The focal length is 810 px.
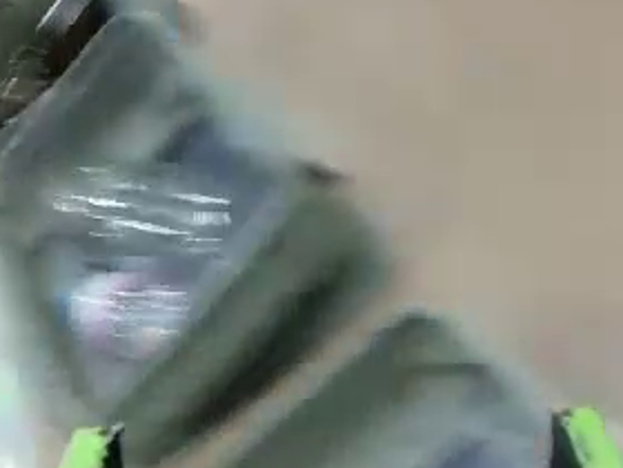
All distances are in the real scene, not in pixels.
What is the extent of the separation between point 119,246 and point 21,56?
38.1 centimetres

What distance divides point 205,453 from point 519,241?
23.3cm

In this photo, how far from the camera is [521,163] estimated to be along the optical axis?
0.49m

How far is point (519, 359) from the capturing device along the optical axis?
42.0 cm

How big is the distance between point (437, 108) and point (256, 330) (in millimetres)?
212

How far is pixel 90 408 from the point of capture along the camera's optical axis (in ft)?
1.66

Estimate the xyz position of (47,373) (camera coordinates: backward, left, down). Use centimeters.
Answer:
(-49.8, 17.2, 9.1)

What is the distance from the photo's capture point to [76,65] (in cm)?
61.5

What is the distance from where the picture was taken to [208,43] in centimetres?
75.0

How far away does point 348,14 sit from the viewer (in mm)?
665

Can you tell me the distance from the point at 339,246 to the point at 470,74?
178 millimetres

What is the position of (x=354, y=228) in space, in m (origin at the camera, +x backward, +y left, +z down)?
(-0.489, -0.027, -0.003)

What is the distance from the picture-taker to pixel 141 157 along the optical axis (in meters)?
0.67

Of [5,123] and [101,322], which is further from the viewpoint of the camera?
[5,123]

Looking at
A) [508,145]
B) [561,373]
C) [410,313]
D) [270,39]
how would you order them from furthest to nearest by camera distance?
[270,39] → [508,145] → [561,373] → [410,313]

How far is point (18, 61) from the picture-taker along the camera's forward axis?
0.89 m

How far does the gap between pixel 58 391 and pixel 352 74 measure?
324 mm

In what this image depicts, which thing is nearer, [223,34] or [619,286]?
[619,286]

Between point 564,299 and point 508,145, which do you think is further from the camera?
point 508,145

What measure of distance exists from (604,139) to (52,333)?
1.311ft

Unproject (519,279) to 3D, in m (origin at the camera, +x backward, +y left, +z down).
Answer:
(-0.447, -0.119, 0.027)

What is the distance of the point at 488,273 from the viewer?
461mm

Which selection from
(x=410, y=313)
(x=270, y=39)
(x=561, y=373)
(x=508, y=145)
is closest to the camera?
(x=410, y=313)
